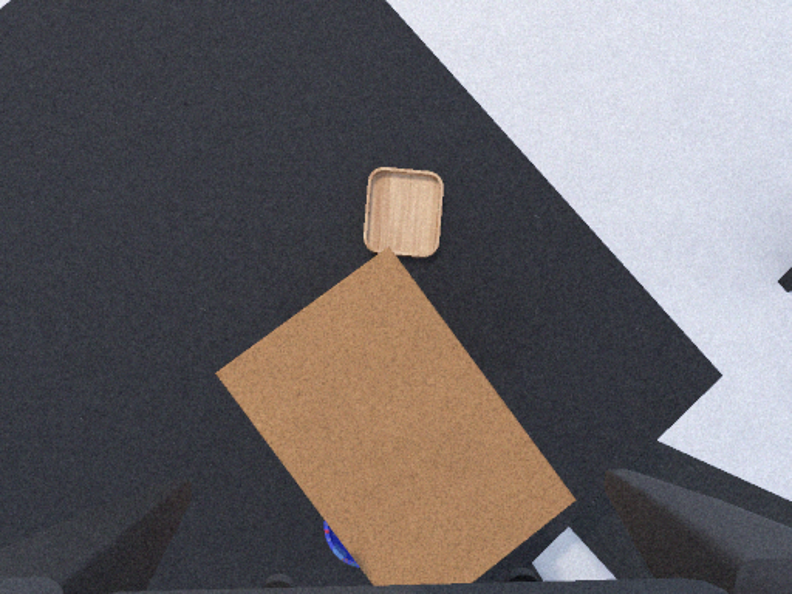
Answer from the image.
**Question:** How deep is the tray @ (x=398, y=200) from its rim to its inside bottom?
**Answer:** 1.0 cm.

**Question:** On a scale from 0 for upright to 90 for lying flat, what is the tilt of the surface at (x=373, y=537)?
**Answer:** 90 degrees.

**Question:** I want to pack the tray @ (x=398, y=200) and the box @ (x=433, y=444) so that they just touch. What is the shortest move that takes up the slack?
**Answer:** 2.5 cm.

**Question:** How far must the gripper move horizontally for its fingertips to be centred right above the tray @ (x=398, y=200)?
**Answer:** 14.6 cm.

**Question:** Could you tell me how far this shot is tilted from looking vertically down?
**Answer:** 3 degrees.

